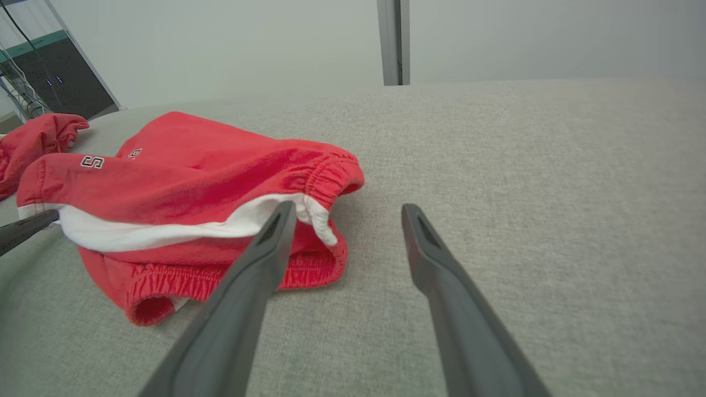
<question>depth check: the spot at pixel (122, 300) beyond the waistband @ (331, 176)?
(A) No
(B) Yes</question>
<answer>(B) Yes</answer>
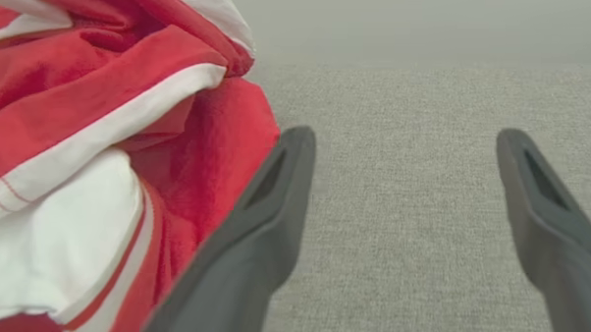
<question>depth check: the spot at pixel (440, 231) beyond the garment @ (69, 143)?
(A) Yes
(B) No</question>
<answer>(A) Yes</answer>
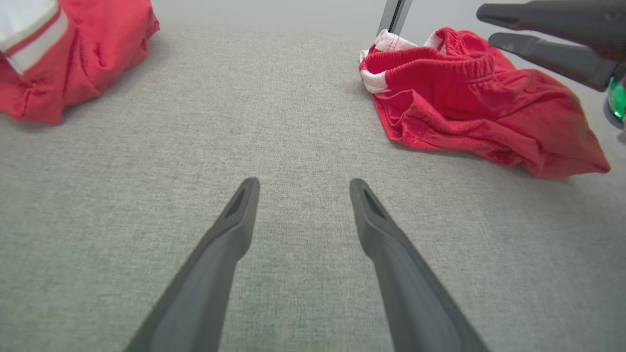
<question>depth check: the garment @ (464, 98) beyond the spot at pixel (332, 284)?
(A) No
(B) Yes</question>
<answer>(B) Yes</answer>
